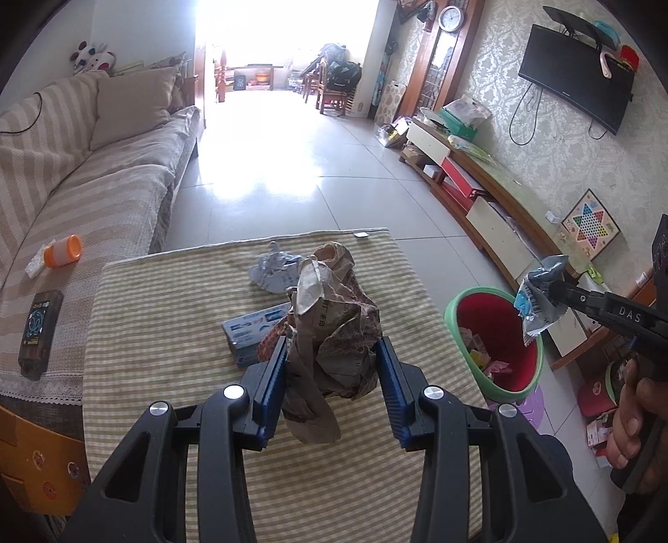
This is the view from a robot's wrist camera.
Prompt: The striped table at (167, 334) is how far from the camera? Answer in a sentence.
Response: From where the picture was taken, the striped table at (167, 334) is about 276 mm away.

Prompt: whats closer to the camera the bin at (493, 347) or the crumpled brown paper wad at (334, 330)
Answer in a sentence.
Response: Between the bin at (493, 347) and the crumpled brown paper wad at (334, 330), the one that comes first in depth is the crumpled brown paper wad.

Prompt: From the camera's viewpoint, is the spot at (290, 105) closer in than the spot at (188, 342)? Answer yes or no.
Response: No

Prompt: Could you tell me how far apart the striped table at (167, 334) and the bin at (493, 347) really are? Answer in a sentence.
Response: The segment joining the striped table at (167, 334) and the bin at (493, 347) has a length of 664 mm.

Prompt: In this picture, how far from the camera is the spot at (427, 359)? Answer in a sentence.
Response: From where the picture was taken, the spot at (427, 359) is about 327 mm away.

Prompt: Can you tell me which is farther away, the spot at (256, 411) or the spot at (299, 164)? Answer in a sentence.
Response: Of the spot at (256, 411) and the spot at (299, 164), the one farther from the camera is the spot at (299, 164).

